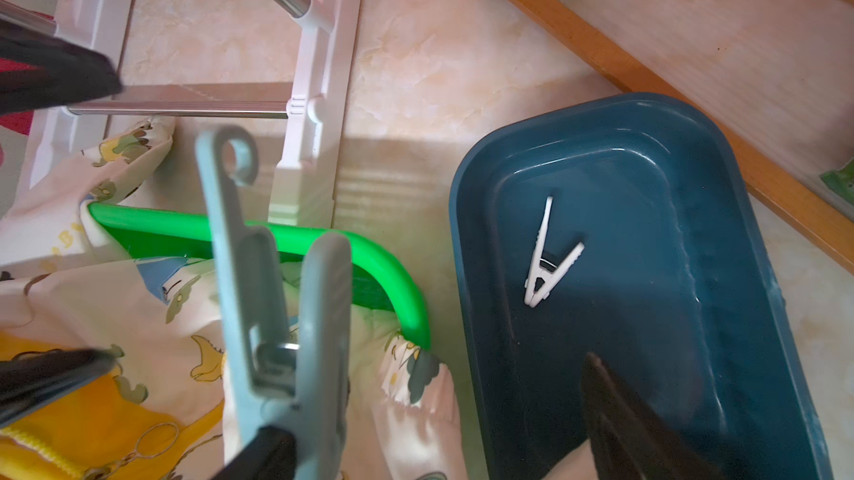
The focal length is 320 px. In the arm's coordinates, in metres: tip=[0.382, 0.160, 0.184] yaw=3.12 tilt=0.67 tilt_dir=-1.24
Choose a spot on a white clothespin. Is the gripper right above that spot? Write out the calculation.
White clothespin: pixel (548, 276)
Spot straight below the gripper: (518, 296)
Error right in the picture ~ 0.024 m
Error up in the picture ~ 0.017 m
Picture right, in the arm's axes = (cos(yaw), sin(yaw)) = (cos(3.12), sin(3.12)) = (-1.000, 0.022)
Picture up, in the arm's axes = (-sin(yaw), cos(yaw)) = (-0.022, -1.000)
Move = error right * picture right + error up * picture up = 0.024 * (-1.000, 0.022) + 0.017 * (-0.022, -1.000) = (-0.024, -0.016) m
New position = tip + move = (0.382, 0.160) + (-0.024, -0.016) = (0.358, 0.144) m
Distance to move = sqrt((-0.024)**2 + (-0.016)**2) = 0.029 m
Lined up (within 0.02 m)? 0.029 >= 0.02, so no
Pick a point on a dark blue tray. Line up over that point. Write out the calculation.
Dark blue tray: pixel (666, 297)
Spot straight below the gripper: (518, 296)
Error right in the picture ~ 0.104 m
Error up in the picture ~ 0.003 m
Picture right, in the arm's axes = (cos(yaw), sin(yaw)) = (cos(3.12), sin(3.12)) = (-1.000, 0.022)
Picture up, in the arm's axes = (-sin(yaw), cos(yaw)) = (-0.022, -1.000)
Move = error right * picture right + error up * picture up = 0.104 * (-1.000, 0.022) + 0.003 * (-0.022, -1.000) = (-0.104, -0.001) m
New position = tip + move = (0.382, 0.160) + (-0.104, -0.001) = (0.278, 0.159) m
Distance to move = sqrt((-0.104)**2 + (-0.001)**2) = 0.104 m
Lined up already (within 0.02 m)? 0.104 >= 0.02, so no
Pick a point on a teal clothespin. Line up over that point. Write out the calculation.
Teal clothespin: pixel (307, 399)
Spot straight below the gripper: (518, 296)
Error right in the picture ~ -0.025 m
Error up in the picture ~ 0.005 m, after correcting for the viewing angle (in raw pixels, the point is below the landing spot)
Picture right, in the arm's axes = (cos(yaw), sin(yaw)) = (cos(3.12), sin(3.12)) = (-1.000, 0.022)
Picture up, in the arm's axes = (-sin(yaw), cos(yaw)) = (-0.022, -1.000)
Move = error right * picture right + error up * picture up = -0.025 * (-1.000, 0.022) + 0.005 * (-0.022, -1.000) = (0.025, -0.006) m
New position = tip + move = (0.382, 0.160) + (0.025, -0.006) = (0.407, 0.154) m
Distance to move = sqrt(0.025**2 + (-0.006)**2) = 0.026 m
Lined up already (within 0.02 m)? 0.026 >= 0.02, so no
